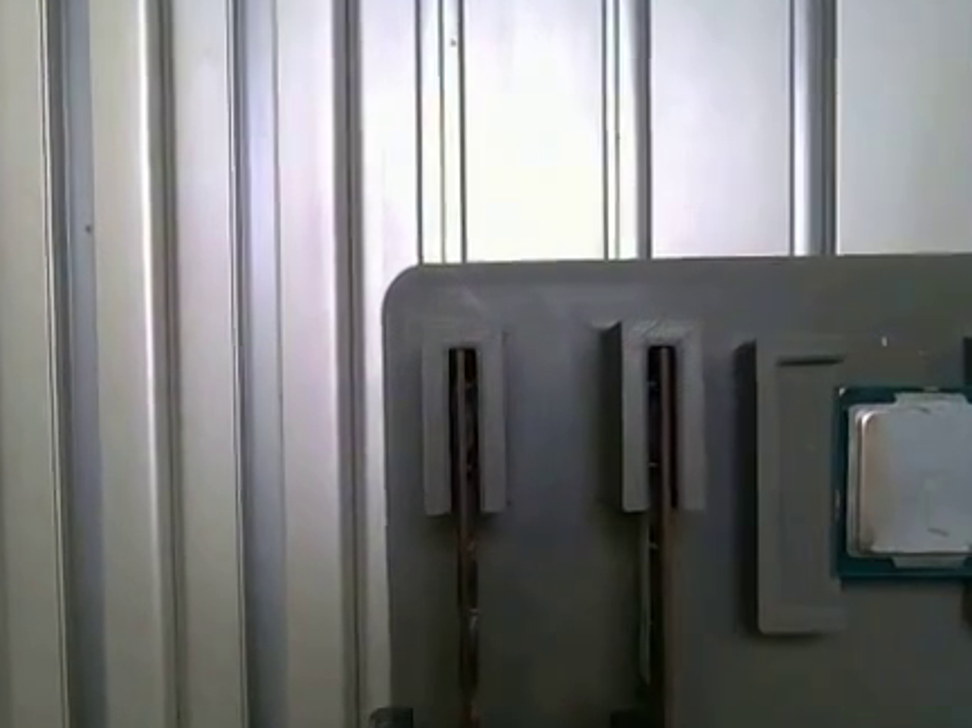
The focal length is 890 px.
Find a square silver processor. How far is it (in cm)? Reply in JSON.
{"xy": [930, 455], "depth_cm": 16.9}
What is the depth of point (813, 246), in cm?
18.5
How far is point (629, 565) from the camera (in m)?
0.18
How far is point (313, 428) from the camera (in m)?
0.19
